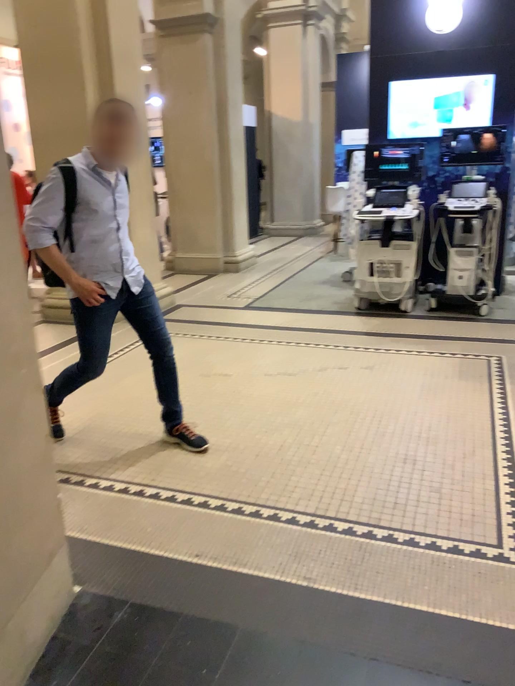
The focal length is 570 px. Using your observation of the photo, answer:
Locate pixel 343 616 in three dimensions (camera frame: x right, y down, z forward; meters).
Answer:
(0.28, 0.90, 1.83)

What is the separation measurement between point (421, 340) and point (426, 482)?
86.5 inches

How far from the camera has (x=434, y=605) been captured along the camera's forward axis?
1872 millimetres

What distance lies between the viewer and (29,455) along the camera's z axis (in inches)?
65.7

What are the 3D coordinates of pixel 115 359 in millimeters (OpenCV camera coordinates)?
(-1096, 184, 4461)

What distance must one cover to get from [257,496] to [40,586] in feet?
3.42

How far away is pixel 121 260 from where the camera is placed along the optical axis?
2.80 meters

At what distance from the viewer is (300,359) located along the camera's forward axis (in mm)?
4336

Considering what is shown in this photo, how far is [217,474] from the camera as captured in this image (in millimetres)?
2715

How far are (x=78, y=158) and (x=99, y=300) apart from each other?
0.65m

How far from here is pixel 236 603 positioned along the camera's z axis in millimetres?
1901

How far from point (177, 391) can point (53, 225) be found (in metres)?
1.51

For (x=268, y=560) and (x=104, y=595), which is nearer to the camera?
(x=104, y=595)

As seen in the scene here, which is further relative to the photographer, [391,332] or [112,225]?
[391,332]

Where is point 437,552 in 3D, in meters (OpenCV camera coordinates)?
(0.67, 0.81, 2.13)

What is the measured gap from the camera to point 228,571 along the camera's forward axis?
2.07 meters

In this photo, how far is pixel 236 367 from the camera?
419cm

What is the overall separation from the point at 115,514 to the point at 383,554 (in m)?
1.11

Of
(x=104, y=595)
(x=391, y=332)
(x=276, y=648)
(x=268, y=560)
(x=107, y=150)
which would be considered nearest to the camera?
(x=276, y=648)

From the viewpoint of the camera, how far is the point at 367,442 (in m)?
2.98

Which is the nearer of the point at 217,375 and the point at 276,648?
the point at 276,648

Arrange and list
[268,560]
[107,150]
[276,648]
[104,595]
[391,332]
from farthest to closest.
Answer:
[391,332] > [107,150] > [268,560] > [104,595] > [276,648]

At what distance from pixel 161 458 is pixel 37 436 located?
124 centimetres
